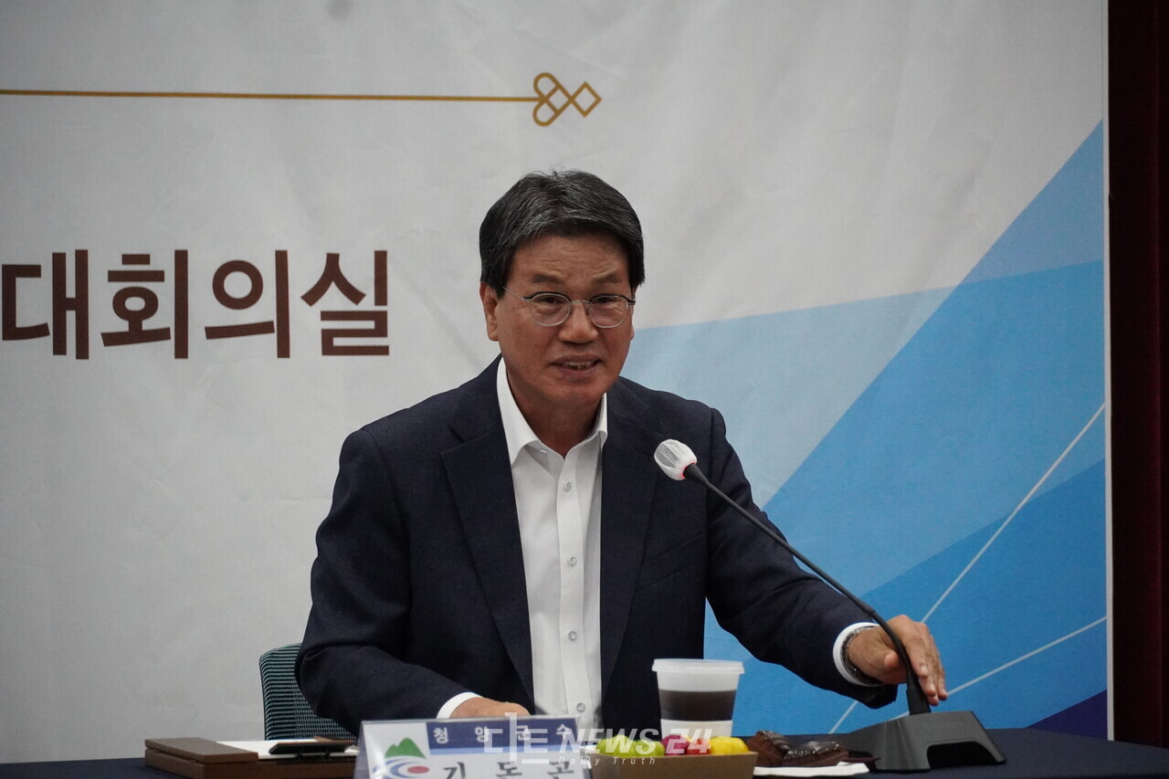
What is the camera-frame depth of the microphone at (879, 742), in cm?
675.0
